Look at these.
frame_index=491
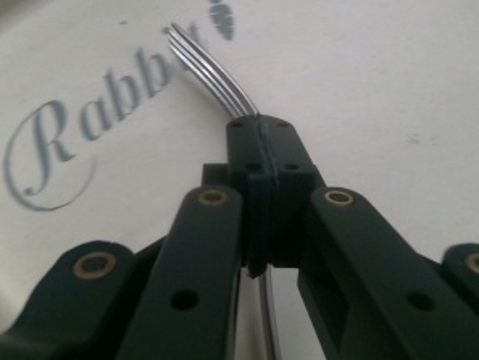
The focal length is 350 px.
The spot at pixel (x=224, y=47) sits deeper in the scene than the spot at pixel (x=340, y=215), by 53 millimeters.
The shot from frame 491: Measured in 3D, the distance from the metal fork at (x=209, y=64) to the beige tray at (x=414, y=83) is 82 millimeters.
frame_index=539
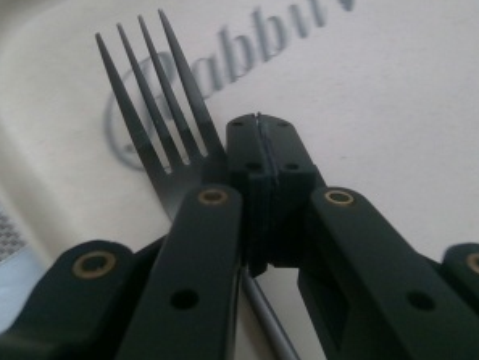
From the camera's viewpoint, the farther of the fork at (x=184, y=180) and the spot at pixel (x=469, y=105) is the spot at pixel (x=469, y=105).
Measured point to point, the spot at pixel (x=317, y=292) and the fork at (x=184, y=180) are 46 millimeters apart.
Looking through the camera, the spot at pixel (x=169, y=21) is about 107 millimeters away.
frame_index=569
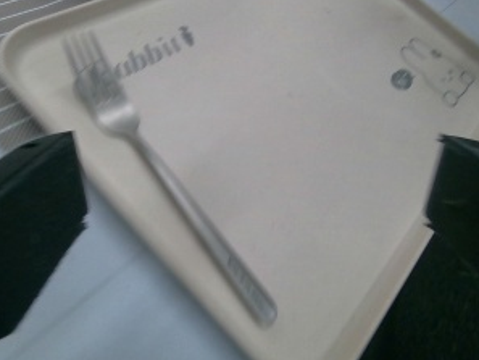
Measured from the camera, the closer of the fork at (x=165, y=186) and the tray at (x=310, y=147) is the fork.
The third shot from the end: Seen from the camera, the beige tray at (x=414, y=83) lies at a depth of 141 millimeters.
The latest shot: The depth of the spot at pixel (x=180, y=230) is 189 millimeters.
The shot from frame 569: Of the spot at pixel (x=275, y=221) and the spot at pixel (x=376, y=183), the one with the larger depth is the spot at pixel (x=376, y=183).
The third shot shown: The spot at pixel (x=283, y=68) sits 274 millimeters from the camera.
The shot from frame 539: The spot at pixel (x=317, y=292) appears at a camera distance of 80 millimeters.
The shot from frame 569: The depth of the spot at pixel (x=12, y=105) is 197 millimeters.
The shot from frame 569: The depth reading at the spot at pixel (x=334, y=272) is 204 millimeters.
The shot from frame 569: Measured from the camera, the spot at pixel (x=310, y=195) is 225 millimeters away.
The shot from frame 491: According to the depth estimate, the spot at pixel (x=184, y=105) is 124 millimeters from the camera.
